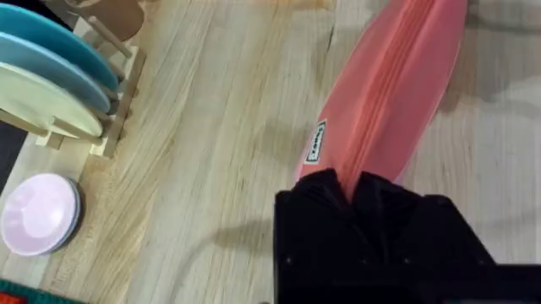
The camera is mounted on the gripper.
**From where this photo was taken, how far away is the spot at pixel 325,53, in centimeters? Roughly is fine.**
31cm

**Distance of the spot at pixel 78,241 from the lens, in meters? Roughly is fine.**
0.30m

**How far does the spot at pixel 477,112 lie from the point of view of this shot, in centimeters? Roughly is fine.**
27cm

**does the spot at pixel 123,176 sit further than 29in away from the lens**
no

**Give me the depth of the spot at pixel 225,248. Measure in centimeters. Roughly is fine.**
27cm

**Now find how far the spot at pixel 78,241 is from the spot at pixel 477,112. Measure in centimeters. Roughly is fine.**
39cm

